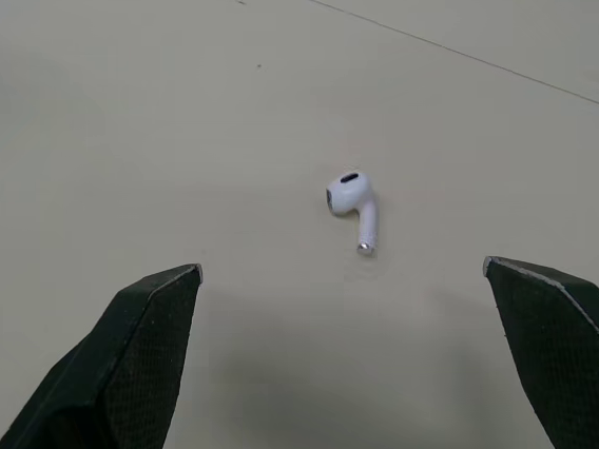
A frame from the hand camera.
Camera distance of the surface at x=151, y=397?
About 2.8 in.
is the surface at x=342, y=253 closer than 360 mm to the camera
Yep.
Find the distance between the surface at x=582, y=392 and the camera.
About 2.6 in.
